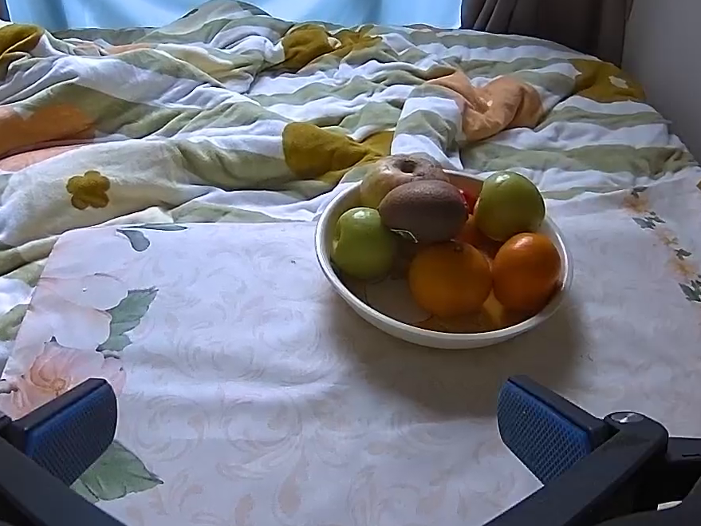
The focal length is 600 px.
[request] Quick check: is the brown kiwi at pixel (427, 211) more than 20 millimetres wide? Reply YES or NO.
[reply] YES
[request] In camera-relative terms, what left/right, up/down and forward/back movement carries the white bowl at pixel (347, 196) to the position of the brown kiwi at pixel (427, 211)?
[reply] Right 48 millimetres, then down 17 millimetres, then back 88 millimetres
